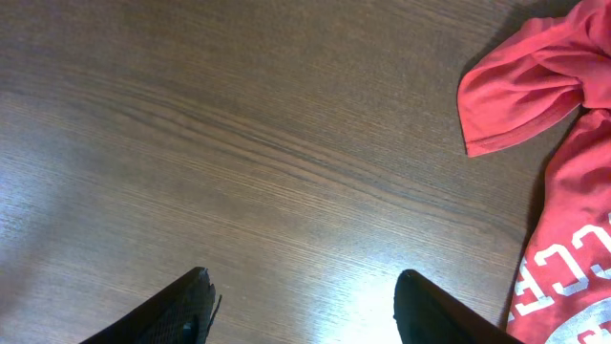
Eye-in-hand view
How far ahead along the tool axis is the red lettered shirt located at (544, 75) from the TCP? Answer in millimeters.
226
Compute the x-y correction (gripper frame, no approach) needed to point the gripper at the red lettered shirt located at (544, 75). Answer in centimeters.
22.3 right and 3.5 up
